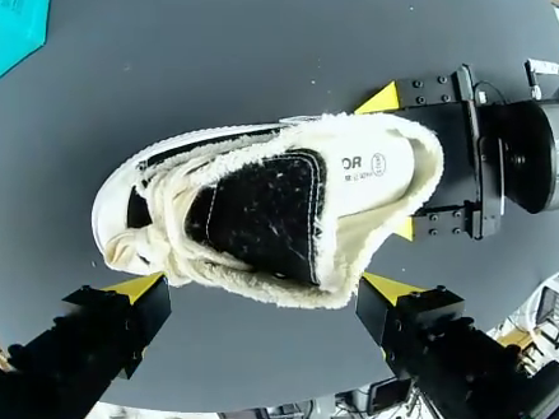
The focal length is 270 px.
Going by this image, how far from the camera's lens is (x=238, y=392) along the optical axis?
0.857 feet

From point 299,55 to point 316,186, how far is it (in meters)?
0.143

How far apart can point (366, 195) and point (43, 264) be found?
1.102ft

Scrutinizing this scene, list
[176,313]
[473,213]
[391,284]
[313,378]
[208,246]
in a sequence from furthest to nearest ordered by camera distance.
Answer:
[313,378] → [176,313] → [473,213] → [208,246] → [391,284]

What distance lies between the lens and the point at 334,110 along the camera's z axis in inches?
7.94

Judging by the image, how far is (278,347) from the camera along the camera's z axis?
24.7 cm

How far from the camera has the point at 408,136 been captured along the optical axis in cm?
17.0

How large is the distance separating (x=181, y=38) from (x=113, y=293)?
0.658 feet

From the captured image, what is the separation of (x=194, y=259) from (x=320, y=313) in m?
0.157

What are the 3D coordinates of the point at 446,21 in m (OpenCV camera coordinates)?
(0.179, -0.188, 0.188)

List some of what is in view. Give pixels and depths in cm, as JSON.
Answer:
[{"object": "shoe", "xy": [275, 208], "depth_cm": 11.1}]

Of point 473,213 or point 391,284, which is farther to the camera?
point 473,213

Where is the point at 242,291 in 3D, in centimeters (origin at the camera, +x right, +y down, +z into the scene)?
(-1.7, 3.9, 12.3)

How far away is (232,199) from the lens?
12.1 centimetres

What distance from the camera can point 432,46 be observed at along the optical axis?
19.4 centimetres

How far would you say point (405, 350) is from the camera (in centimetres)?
6.9

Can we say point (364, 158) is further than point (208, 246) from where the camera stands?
Yes

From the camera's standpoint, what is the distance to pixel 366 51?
0.631ft
